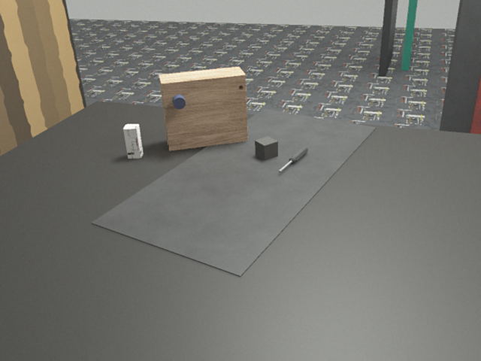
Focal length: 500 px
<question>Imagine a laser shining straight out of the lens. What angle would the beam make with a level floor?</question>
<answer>Around 28 degrees</answer>
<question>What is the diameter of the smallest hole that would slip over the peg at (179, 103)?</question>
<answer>Around 27 millimeters</answer>
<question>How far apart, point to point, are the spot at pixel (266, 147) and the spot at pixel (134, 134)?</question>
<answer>Around 294 millimeters</answer>
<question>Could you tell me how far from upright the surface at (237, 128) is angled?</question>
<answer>Around 0 degrees</answer>
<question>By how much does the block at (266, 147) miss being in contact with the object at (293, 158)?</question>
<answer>Around 37 millimeters</answer>
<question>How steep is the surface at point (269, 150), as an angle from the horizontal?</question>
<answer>Around 90 degrees</answer>
